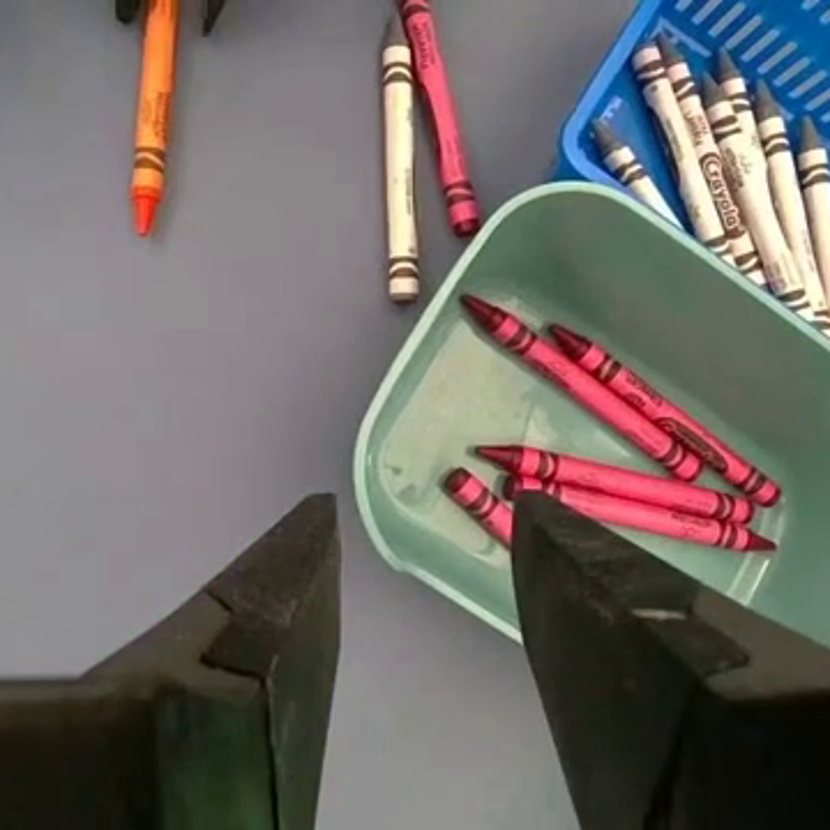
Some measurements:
end effector to the orange crayon located at <157, 102> axial (cm) = 14
side shift to align with the pink crayon located at <665, 413> (cm; positive means right) = 8
the green tray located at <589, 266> offset above or below gripper aim (wrist camera) (cm; positive means down) = -2
